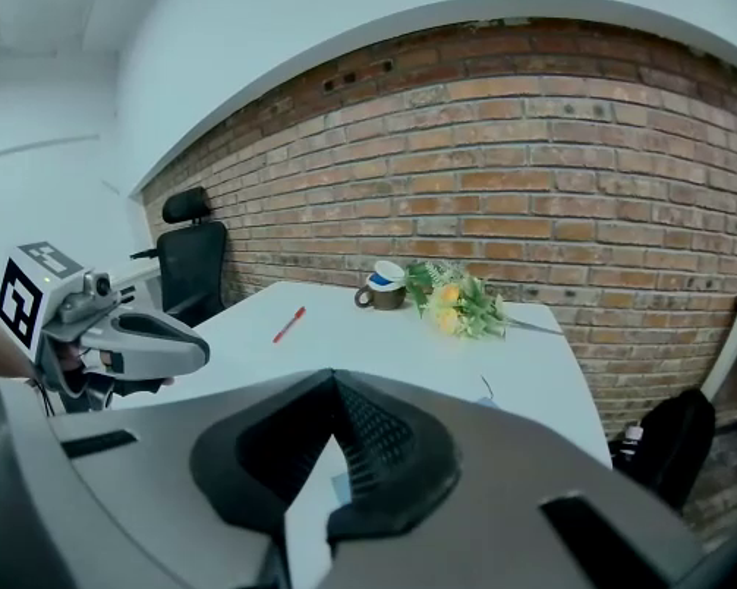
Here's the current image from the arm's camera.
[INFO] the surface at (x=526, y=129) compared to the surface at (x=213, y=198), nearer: surface at (x=526, y=129)
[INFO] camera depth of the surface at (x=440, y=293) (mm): 427
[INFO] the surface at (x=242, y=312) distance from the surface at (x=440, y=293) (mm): 501
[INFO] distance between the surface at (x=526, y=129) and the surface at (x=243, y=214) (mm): 1081
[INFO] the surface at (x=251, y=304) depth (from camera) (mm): 604
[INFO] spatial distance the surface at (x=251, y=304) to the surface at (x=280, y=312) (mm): 132
